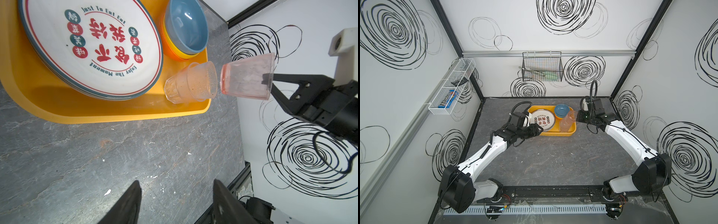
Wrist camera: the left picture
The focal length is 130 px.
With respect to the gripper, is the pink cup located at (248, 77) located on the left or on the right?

Right.

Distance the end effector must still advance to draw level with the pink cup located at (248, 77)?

Around 15.6 cm.

